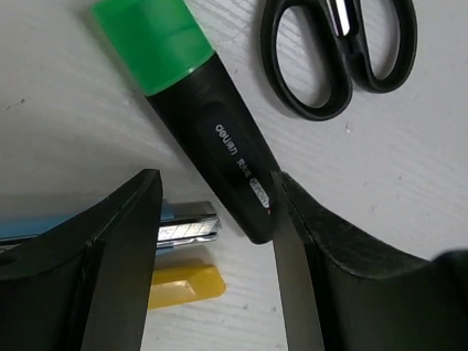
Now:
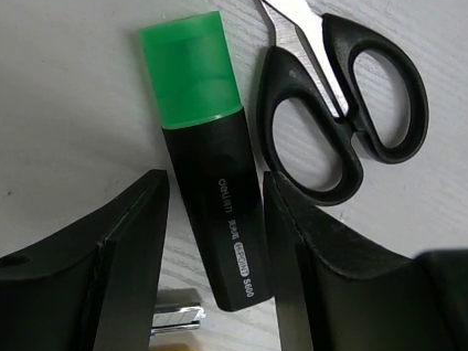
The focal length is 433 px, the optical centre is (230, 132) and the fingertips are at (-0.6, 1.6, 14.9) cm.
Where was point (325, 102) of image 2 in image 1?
[330, 16]
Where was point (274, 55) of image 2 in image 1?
out of view
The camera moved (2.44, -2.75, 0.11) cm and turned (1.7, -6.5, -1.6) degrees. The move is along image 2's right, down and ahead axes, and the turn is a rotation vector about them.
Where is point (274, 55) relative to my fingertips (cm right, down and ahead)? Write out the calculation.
Match in image 1: out of view, so can't triangulate
Estimated depth: about 14.3 cm
Right of the camera = (x - centre x) * depth / focal length = (274 - 230) * 14.3 / 433 = 1.5 cm
Down from the camera = (y - centre y) * depth / focal length = (55 - 132) * 14.3 / 433 = -2.5 cm
Offset = (right, down, depth) - fingertips = (1.5, -2.5, 14.3) - (-0.6, 1.6, 14.9) = (2.1, -4.1, -0.6) cm
Between the fingers? no
